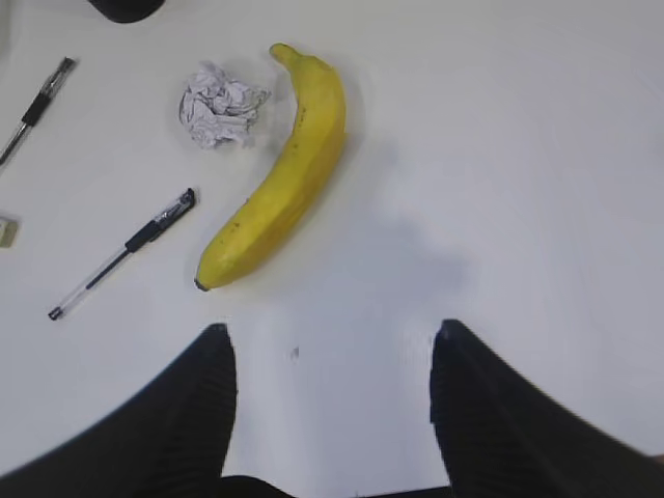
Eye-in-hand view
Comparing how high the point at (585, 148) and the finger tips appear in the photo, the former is higher.
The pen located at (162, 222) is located 30.9 cm from the end effector's fingertips.
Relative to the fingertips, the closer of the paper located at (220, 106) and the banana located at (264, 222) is the banana.
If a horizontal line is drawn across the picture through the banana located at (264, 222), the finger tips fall below it.
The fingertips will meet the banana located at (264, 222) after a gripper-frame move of 4.1 cm to the left, 6.7 cm down and 22.0 cm forward.
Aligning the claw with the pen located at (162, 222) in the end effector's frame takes 12.5 cm to the left and 8.7 cm down.
